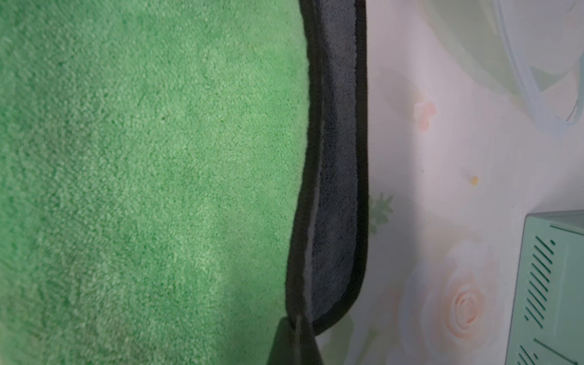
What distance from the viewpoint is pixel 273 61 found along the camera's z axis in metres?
0.125

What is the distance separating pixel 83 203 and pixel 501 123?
24.8cm

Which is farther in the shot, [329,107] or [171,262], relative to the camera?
[329,107]

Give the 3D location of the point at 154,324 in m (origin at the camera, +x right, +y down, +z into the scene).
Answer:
(-0.056, 0.054, 0.115)

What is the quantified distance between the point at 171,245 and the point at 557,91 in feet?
0.936

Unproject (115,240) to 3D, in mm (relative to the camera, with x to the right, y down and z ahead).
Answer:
(-67, 20, 105)

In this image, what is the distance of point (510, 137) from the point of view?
204 millimetres

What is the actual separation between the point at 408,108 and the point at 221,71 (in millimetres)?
112

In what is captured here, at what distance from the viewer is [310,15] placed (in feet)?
0.424

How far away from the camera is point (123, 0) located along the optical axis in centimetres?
9.9

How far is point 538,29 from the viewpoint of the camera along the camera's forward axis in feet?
0.650

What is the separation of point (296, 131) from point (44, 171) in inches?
3.89

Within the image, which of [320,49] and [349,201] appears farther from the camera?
[349,201]

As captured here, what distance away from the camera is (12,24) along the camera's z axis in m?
0.086

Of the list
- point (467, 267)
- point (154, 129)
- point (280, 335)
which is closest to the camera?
point (280, 335)

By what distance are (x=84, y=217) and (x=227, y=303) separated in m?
0.067

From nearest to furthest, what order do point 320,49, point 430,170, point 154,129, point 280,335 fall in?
point 280,335 < point 154,129 < point 320,49 < point 430,170

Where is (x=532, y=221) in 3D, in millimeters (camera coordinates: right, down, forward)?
(174, 26, 209)

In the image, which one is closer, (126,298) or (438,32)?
(126,298)

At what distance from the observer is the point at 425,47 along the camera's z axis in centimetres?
16.5

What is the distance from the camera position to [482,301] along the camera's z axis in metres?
0.217

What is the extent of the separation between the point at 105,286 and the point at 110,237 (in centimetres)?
1.8

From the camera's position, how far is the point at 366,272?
173mm
